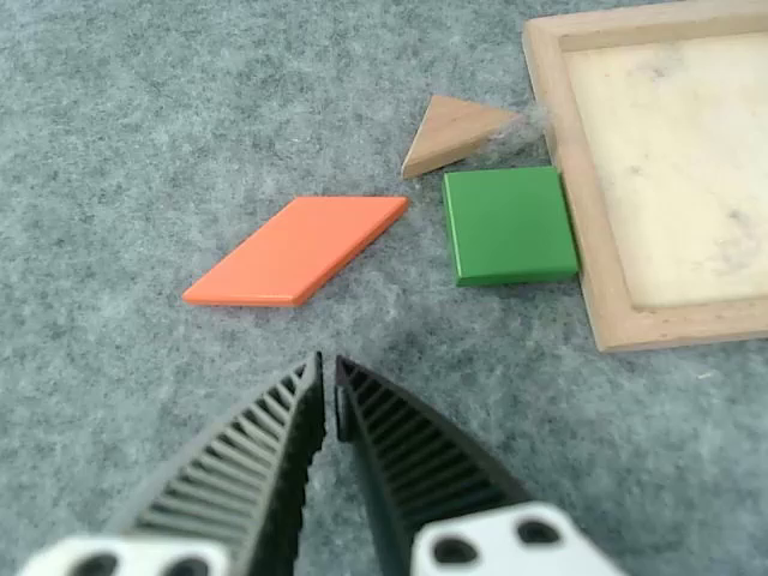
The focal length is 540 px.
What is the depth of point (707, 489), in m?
0.14
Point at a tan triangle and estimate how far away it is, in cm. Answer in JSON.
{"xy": [451, 133], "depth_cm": 17.3}
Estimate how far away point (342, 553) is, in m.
0.14
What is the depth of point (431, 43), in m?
0.19
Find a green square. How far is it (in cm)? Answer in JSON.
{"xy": [510, 225], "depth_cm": 15.5}
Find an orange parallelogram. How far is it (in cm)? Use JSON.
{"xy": [298, 250], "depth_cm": 15.8}
